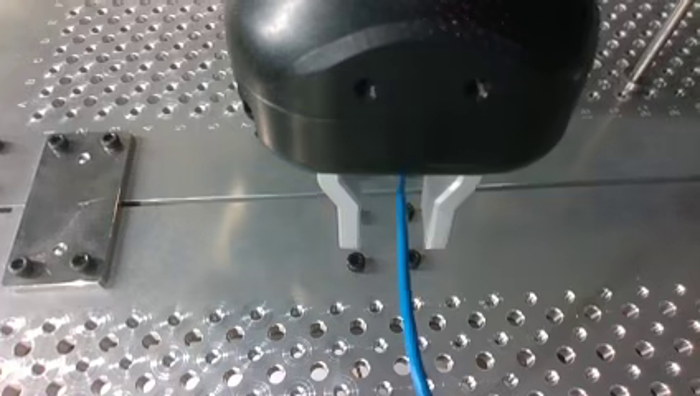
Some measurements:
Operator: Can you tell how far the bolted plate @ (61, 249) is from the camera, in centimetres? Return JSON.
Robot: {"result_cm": 26.3}
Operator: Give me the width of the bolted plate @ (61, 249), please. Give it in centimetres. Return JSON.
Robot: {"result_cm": 5.1}
